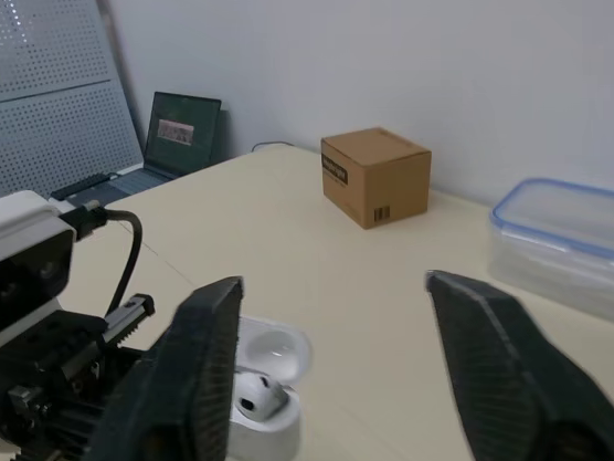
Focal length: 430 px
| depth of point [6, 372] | 17 centimetres |
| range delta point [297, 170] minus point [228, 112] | -26 centimetres |
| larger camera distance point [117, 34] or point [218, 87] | point [117, 34] |
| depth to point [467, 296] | 8 centimetres |
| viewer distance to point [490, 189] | 60 centimetres |
